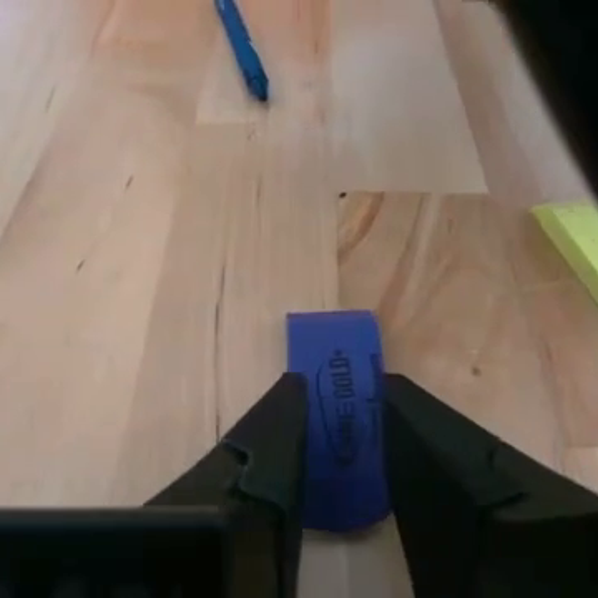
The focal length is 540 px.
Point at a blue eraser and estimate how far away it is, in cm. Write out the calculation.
Position in the image: (333, 338)
Edge pixels: (332, 313), (344, 530)
Span in the image = √((344 − 332)² + (530 − 313)²) = 217 px
Physical span ≈ 4.5 cm
Depth = focal length × physical span ÷ span in the image = 540 × 4.5 ÷ 217 = 11.2 cm
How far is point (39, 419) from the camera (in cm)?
11.6
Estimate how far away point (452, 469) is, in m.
0.071
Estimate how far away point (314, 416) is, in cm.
10.7
